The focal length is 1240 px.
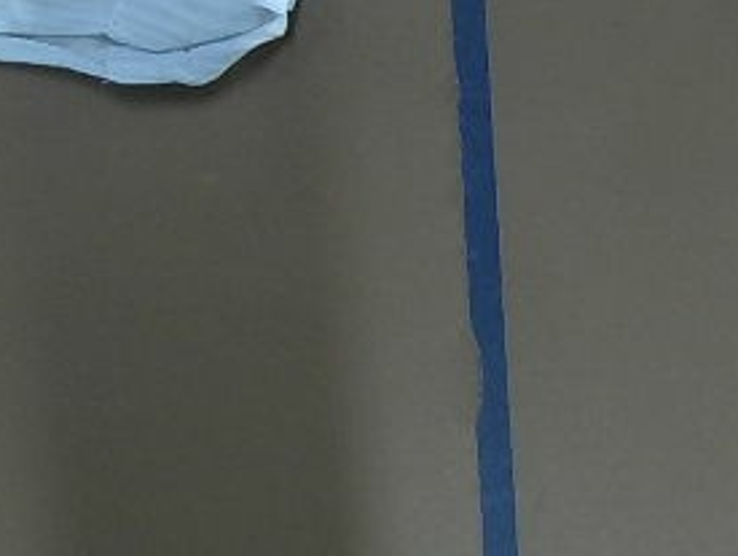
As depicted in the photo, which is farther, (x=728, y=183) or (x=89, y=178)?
(x=89, y=178)

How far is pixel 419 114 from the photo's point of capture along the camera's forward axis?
35.7 centimetres

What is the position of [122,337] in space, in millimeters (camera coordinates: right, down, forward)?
(-71, 17, 374)

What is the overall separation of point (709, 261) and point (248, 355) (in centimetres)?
13.7

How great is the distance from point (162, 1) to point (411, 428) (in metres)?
0.143

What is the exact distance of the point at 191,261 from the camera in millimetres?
369

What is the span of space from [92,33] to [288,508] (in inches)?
5.88

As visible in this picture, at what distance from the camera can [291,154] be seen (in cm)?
36.3

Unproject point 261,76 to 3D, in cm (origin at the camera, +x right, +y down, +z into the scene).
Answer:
(-3.1, -5.9, 36.2)

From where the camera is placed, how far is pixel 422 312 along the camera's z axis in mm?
362

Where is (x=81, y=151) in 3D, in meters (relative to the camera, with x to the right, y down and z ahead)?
(-0.083, -0.037, 0.371)

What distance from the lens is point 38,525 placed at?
0.382 meters

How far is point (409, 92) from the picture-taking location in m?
0.357

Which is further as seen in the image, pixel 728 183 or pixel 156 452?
pixel 156 452

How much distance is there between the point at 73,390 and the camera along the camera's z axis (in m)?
0.377

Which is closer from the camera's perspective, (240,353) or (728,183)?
(728,183)

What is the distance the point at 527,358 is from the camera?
0.359m

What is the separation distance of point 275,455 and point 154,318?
0.053 meters

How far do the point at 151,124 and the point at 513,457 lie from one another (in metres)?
0.143

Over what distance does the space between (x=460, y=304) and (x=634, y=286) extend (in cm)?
5.1

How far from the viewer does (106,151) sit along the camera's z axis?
37.0cm
